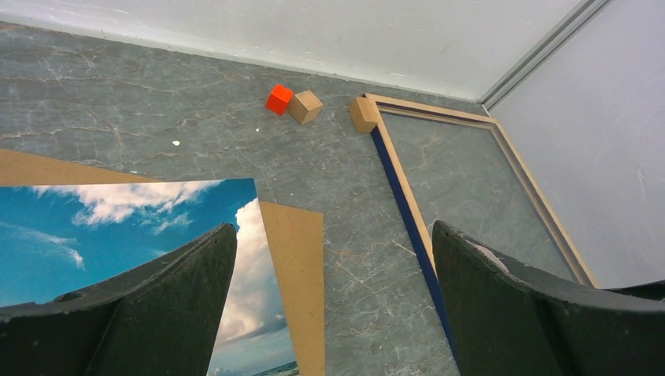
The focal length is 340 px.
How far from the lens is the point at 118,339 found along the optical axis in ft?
0.224

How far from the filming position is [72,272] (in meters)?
0.259

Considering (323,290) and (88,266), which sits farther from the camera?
(323,290)

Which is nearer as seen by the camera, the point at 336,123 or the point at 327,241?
the point at 327,241

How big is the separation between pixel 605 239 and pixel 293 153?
57.7 centimetres

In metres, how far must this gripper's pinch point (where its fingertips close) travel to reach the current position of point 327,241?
0.237

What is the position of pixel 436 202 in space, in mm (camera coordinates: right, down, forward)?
(146, 20, 503)

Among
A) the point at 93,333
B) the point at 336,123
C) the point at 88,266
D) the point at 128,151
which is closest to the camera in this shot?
the point at 93,333

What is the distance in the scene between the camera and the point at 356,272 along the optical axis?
377 mm

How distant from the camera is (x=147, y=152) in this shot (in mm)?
344

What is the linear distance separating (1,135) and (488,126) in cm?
73.4

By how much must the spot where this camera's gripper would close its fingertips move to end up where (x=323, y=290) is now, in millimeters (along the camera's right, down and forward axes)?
(-13, 84, 195)

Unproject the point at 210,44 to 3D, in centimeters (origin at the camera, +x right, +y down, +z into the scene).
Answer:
(-18.0, -20.5, 47.6)

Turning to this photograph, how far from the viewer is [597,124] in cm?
61.1

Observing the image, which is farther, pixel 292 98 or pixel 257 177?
pixel 292 98

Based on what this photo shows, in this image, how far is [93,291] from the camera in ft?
0.256

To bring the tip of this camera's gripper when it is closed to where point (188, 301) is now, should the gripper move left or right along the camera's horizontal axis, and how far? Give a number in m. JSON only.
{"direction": "left", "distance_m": 0.042}

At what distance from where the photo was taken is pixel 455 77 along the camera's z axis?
0.695 meters

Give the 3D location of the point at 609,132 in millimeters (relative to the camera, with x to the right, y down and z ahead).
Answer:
(482, -99, 594)

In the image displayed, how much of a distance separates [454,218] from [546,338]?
1.490 ft

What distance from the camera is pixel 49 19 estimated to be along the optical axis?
0.377 meters

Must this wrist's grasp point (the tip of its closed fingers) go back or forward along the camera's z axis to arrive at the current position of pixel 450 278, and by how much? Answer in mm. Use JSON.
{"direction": "back", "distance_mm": 24}

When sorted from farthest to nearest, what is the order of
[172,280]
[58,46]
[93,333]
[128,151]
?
[58,46] > [128,151] > [172,280] > [93,333]

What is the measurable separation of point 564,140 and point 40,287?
79.7 centimetres

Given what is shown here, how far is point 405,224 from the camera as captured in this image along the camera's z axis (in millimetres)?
450

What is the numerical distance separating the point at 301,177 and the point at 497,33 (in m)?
0.482

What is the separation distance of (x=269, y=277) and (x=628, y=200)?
61.7 centimetres
